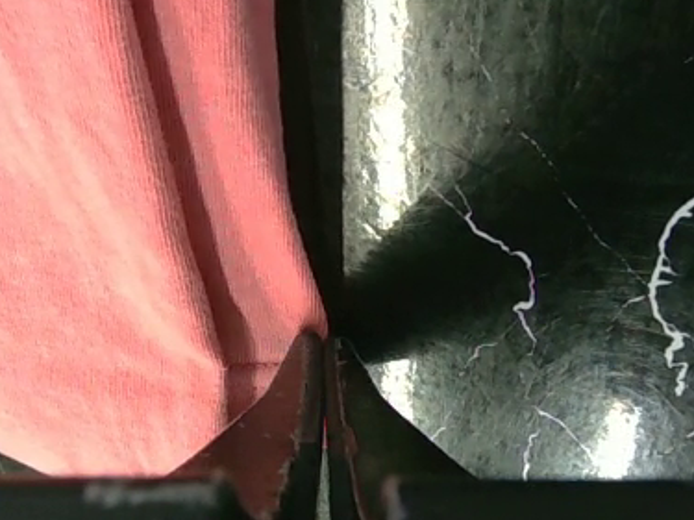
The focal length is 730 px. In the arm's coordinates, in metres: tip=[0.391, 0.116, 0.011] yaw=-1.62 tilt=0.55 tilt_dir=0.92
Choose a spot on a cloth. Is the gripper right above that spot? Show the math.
Cloth: pixel (13, 217)
Where the gripper would land: (330, 342)
Gap right in the picture ~ -0.055 m
Gap up in the picture ~ 0.029 m
Picture right, in the arm's axes = (cos(yaw), sin(yaw)) = (cos(-1.62), sin(-1.62)) = (-0.049, -0.999)
Picture up, in the arm's axes = (-sin(yaw), cos(yaw)) = (0.999, -0.049)
Move = gap right * picture right + gap up * picture up = -0.055 * (-0.049, -0.999) + 0.029 * (0.999, -0.049) = (0.032, 0.054) m
Goal = tip + move = (0.391, 0.116) + (0.032, 0.054) = (0.423, 0.170) m
Length of the move = sqrt(0.032**2 + 0.054**2) = 0.063 m
Lined up (within 0.02 m)? 0.063 >= 0.02, so no
